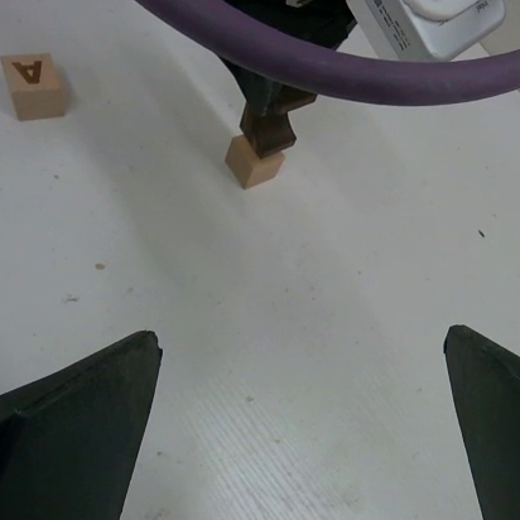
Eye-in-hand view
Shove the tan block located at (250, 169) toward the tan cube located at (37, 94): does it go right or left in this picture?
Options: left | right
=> left
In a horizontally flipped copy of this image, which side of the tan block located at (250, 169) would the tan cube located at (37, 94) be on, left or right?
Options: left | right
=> right
